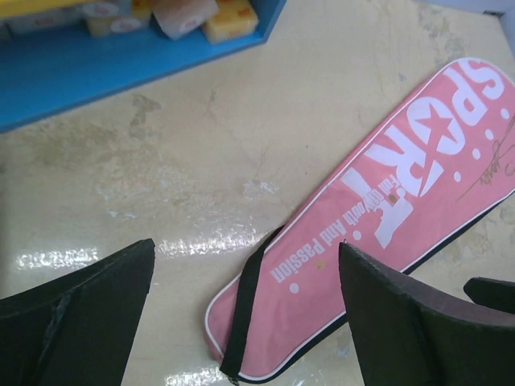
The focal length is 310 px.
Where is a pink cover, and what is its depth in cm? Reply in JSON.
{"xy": [435, 165], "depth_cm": 45.5}
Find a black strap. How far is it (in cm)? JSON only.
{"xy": [233, 357], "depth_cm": 29.1}
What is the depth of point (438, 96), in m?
0.50
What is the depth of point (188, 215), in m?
0.34
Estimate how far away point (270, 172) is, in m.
0.39
